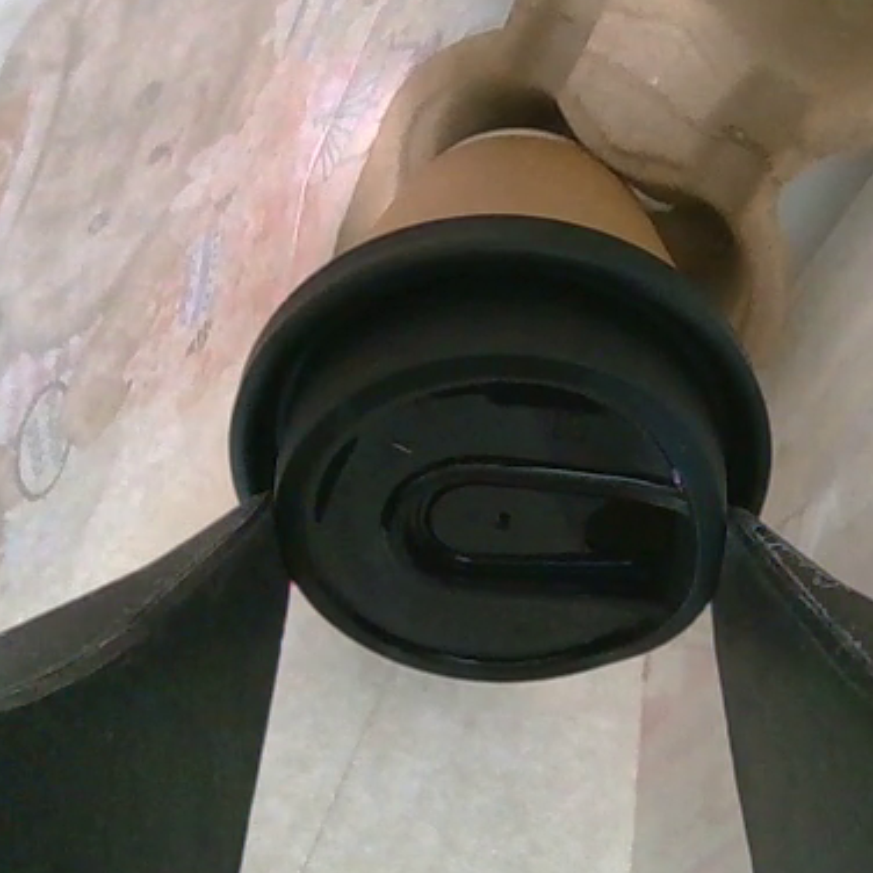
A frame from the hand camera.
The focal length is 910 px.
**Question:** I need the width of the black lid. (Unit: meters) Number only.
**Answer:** 0.076

